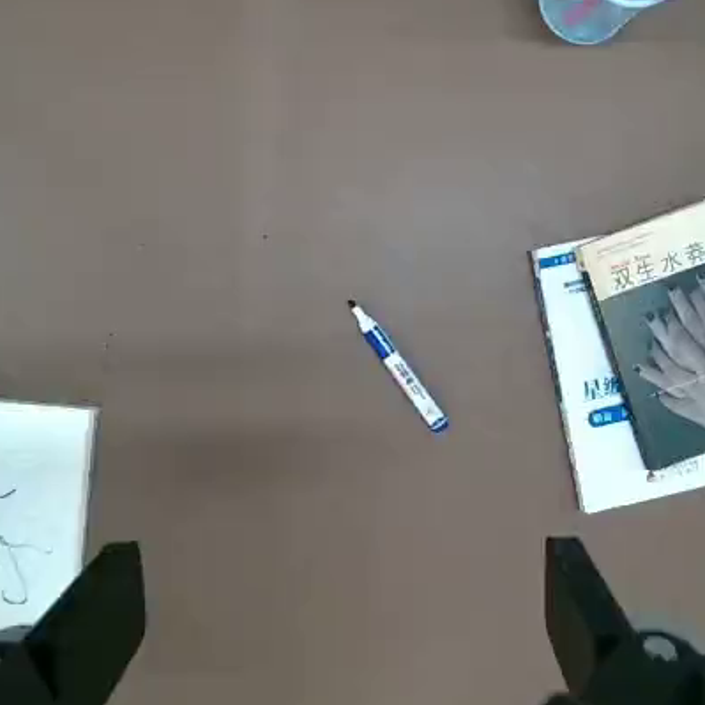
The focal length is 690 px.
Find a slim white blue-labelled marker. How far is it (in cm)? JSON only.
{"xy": [403, 371], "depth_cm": 58.6}
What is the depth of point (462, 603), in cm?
60.7
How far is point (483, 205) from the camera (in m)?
0.596
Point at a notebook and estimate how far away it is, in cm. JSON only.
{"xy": [697, 313], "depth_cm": 58.6}
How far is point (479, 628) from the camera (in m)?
0.609
